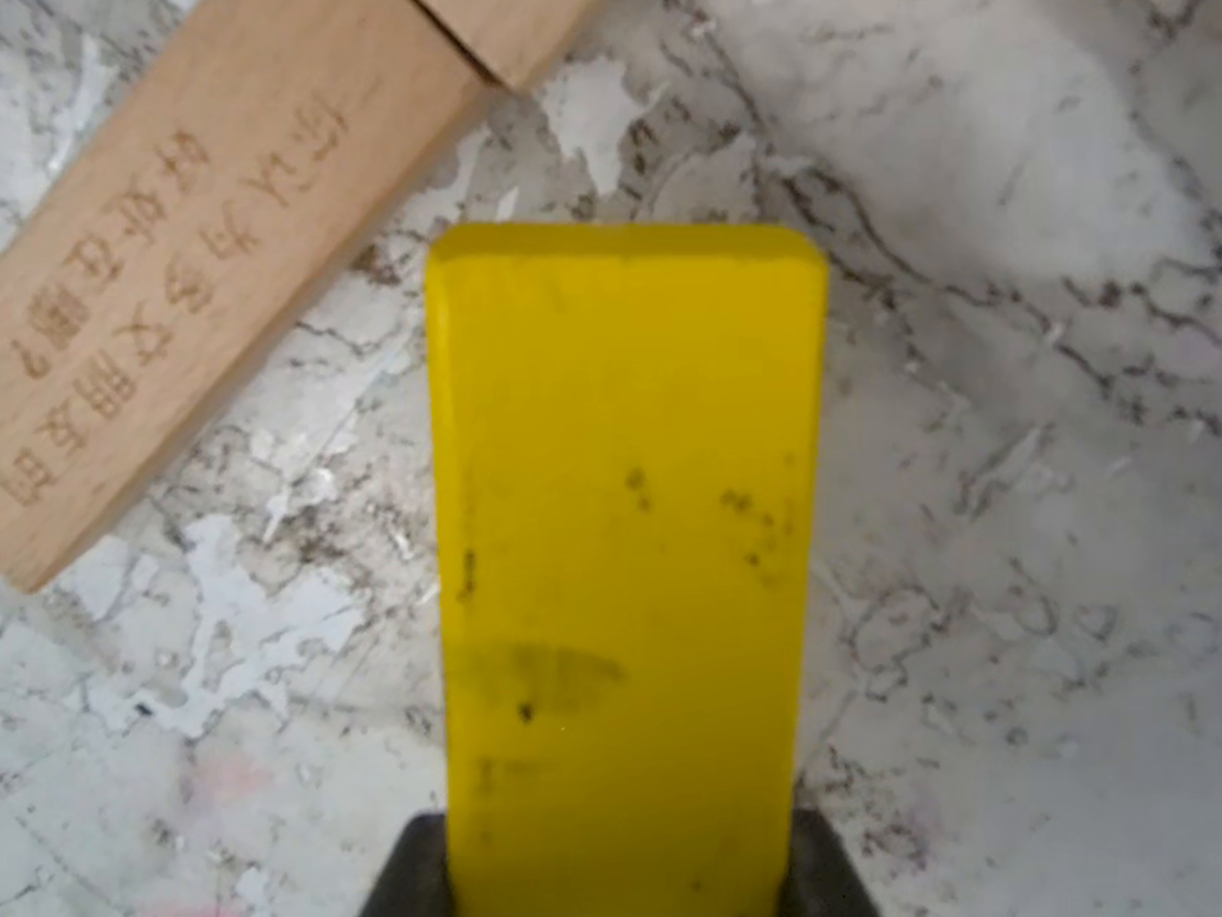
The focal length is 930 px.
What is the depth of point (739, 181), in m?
0.103
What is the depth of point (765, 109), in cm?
10.1
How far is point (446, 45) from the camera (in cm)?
8.8
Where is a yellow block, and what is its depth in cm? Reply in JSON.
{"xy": [626, 352], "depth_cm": 6.9}
